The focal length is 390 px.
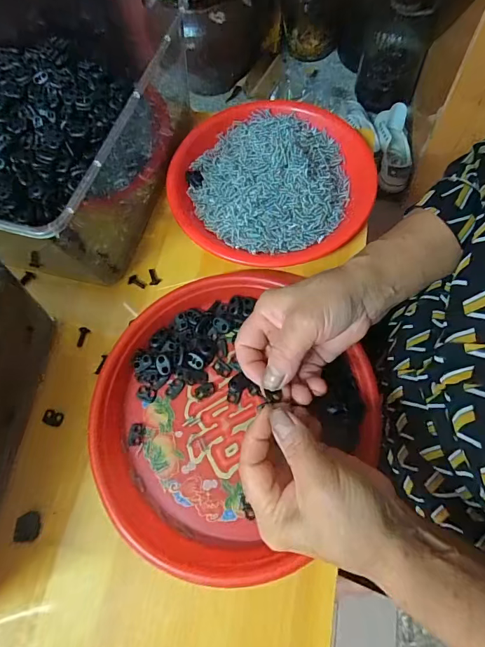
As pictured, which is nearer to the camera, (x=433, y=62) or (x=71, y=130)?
(x=71, y=130)

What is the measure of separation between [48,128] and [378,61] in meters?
0.89

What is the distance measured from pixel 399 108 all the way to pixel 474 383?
0.93 m

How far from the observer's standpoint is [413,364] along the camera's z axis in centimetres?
35.2

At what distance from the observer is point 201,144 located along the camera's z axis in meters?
0.46

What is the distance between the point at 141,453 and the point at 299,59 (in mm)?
1350

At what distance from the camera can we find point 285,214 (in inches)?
15.65

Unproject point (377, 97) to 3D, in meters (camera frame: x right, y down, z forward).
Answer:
(0.390, -0.652, 1.019)

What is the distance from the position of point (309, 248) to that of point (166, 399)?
200 millimetres

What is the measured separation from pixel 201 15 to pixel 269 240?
828mm

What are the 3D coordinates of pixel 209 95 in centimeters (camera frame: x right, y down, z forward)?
(-10.0, -69.8, 111.3)

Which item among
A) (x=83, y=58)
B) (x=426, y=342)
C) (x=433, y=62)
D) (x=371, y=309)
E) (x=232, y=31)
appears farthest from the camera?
(x=232, y=31)

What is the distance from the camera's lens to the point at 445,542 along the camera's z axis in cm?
26.2

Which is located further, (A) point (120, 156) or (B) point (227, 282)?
(A) point (120, 156)

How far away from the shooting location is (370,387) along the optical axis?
13.41 inches

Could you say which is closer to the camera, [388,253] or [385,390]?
[388,253]

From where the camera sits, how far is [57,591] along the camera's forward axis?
0.34 metres

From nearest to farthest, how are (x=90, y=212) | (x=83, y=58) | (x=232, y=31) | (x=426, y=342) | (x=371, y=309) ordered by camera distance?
(x=371, y=309) < (x=426, y=342) < (x=90, y=212) < (x=83, y=58) < (x=232, y=31)

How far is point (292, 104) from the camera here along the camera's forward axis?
46.0cm

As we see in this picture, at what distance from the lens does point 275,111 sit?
18.08 inches

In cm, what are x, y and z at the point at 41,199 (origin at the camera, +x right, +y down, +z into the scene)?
(-20.3, -12.9, 39.8)

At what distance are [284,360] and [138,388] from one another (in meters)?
0.17

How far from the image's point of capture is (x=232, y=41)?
95.7 cm
